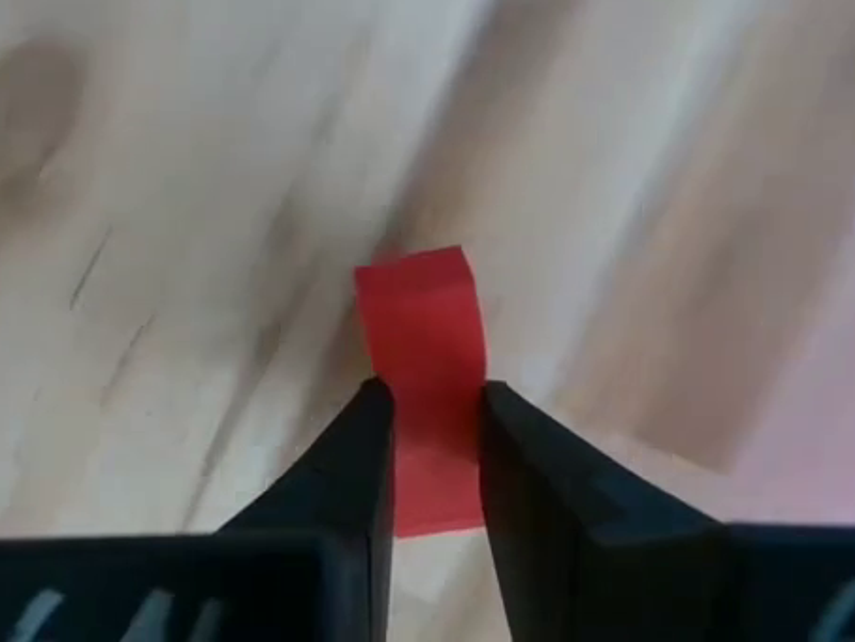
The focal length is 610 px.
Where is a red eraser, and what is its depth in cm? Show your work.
Location: (419, 305)
Edges: (409, 256), (456, 529)
Size in the image = √((456 - 409)² + (529 - 256)²) = 277 px
Physical size ≈ 4.8 cm
Depth = focal length · physical size / size in the image = 610 · 4.8 / 277 = 10.6 cm
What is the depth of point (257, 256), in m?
0.113
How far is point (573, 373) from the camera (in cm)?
12.3
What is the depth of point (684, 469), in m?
0.129
